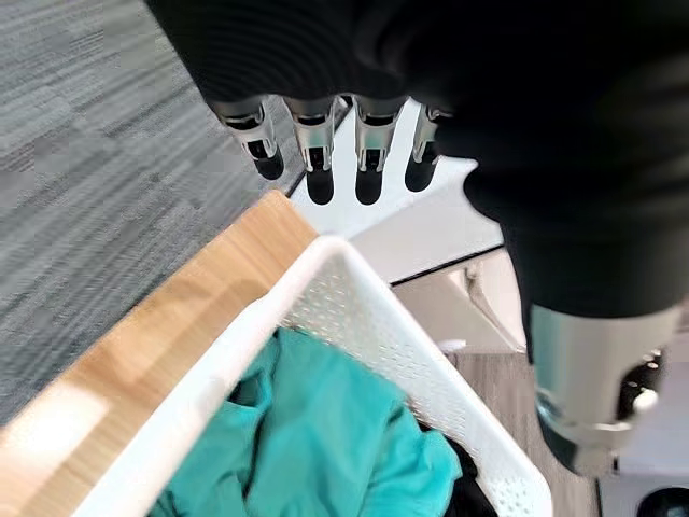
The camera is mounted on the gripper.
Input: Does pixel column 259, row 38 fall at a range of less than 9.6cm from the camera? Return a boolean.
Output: true
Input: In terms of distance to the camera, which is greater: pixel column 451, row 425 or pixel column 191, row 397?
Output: pixel column 451, row 425
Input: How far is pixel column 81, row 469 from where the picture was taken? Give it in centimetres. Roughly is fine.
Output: about 20cm
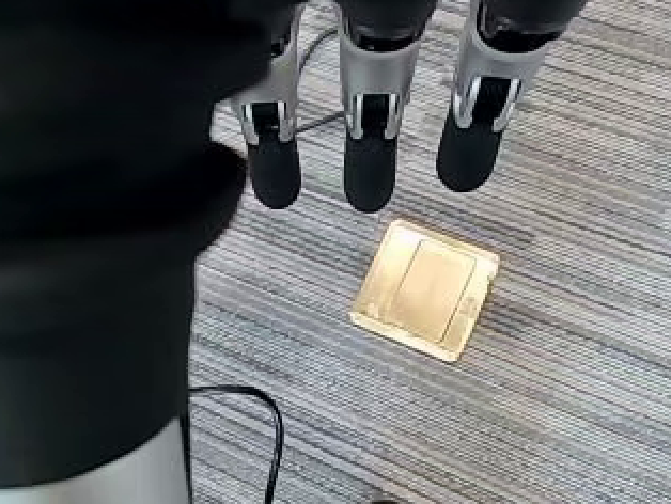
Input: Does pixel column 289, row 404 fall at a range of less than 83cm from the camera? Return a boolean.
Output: true
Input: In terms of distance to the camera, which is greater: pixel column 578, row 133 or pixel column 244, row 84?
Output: pixel column 578, row 133
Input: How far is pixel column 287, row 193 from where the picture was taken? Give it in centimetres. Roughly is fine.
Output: about 21cm
